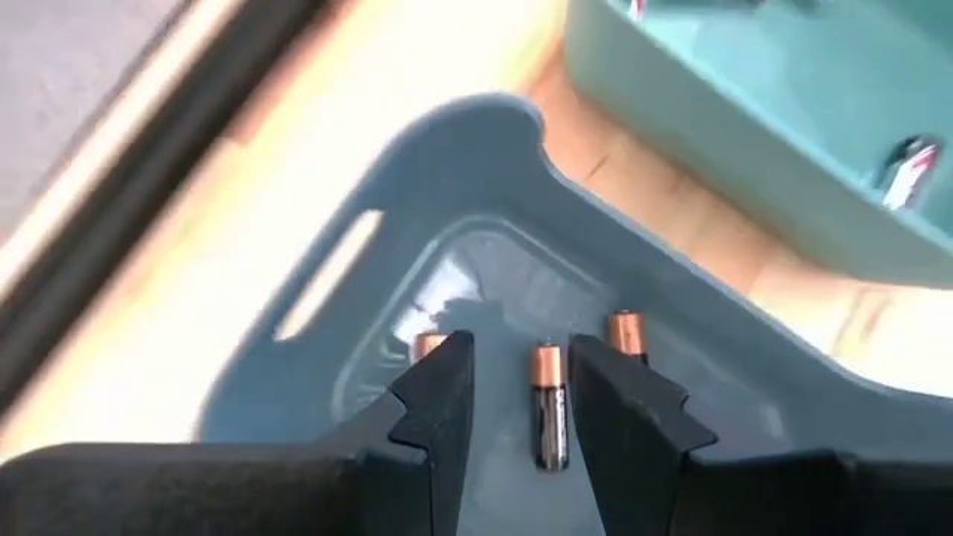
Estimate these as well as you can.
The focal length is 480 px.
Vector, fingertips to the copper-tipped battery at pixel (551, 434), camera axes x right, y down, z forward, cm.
(1.7, 4.2, 7.6)
